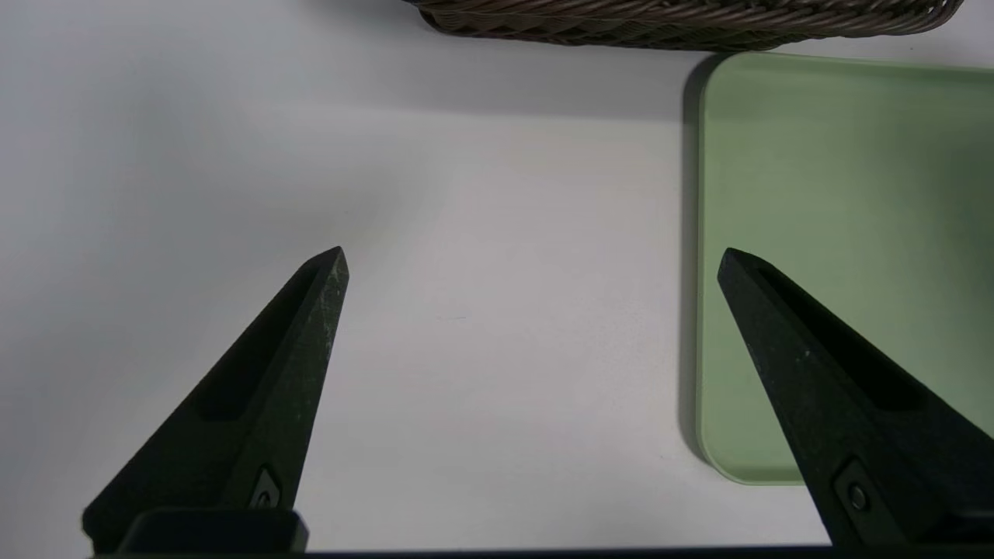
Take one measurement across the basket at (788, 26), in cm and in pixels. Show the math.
Actual span: about 25.9 cm
Edge pixels: (431, 25), (940, 25)
Apparent span = 940 - 431 = 509 px
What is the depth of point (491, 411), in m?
0.299
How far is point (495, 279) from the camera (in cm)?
30.5
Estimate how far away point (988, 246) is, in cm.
33.0
